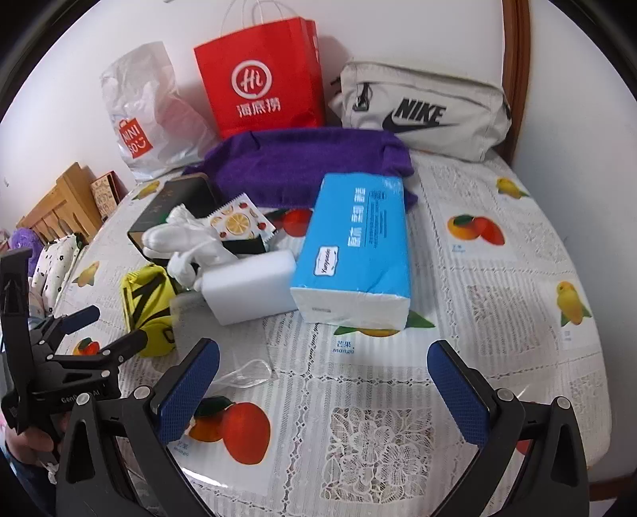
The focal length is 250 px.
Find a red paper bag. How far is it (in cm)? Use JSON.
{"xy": [259, 72], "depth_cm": 33.9}
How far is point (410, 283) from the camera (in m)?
0.166
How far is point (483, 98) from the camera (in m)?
0.300
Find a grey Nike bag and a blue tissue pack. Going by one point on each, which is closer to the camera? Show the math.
Grey Nike bag: at (441, 113), depth ≈ 33.4 cm
Blue tissue pack: at (350, 278), depth ≈ 17.0 cm
Compare the depths: 17.0 < 33.4
Closer to the camera: blue tissue pack
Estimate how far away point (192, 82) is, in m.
0.425
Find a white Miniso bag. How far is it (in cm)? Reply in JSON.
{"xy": [162, 135], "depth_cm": 37.0}
